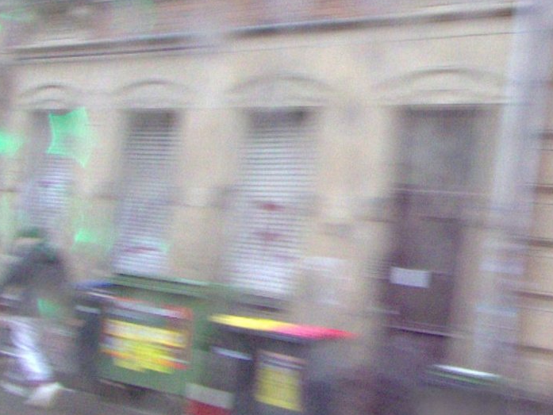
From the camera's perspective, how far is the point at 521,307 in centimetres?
626

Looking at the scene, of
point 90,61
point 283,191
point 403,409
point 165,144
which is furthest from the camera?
point 90,61

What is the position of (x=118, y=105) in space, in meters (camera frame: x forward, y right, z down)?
(10.34, -1.86, -1.17)

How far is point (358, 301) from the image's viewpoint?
7.44 m

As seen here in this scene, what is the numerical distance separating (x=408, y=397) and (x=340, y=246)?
5.19 feet

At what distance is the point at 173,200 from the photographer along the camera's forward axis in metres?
9.39

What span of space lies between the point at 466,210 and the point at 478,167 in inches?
68.0

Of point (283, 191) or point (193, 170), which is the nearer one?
point (283, 191)

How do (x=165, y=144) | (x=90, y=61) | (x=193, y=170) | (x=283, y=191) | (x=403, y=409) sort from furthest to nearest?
(x=90, y=61), (x=165, y=144), (x=193, y=170), (x=283, y=191), (x=403, y=409)

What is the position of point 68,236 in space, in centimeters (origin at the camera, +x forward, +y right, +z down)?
(1066, -257, 39)

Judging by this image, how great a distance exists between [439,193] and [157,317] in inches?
117

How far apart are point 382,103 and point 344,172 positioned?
75 cm

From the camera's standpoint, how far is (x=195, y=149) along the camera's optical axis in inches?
366

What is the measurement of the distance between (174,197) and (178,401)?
2.48m

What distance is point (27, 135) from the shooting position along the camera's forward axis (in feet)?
38.1

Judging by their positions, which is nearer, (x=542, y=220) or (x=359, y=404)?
(x=542, y=220)

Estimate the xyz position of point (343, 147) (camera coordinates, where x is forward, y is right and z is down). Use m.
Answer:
(7.88, 0.67, -0.57)

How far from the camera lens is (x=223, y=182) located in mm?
8917

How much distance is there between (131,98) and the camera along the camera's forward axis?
1012 cm

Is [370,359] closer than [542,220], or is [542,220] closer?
[542,220]

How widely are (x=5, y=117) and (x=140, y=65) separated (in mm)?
2795

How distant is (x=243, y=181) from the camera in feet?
29.4

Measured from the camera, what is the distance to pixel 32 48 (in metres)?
11.6
